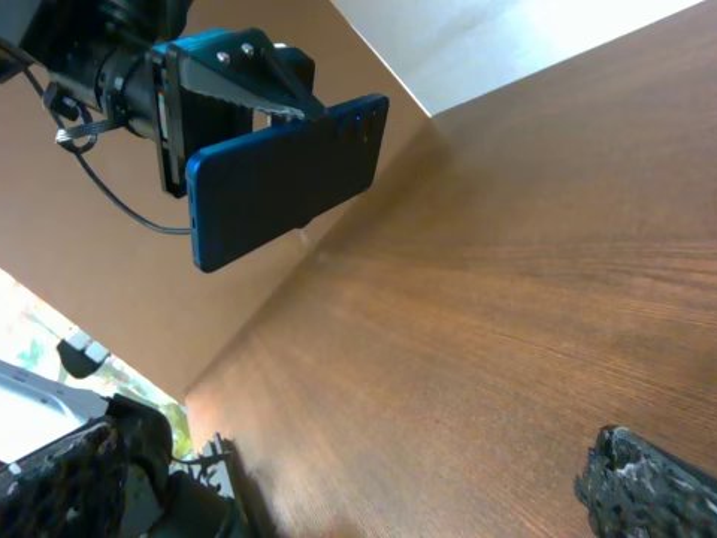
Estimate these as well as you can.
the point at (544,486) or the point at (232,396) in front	the point at (544,486)
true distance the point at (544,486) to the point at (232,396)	0.560 m
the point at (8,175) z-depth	0.833 m
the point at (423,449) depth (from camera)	0.361 m
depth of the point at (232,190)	0.258 m
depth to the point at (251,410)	0.652 m
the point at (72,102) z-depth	0.346 m
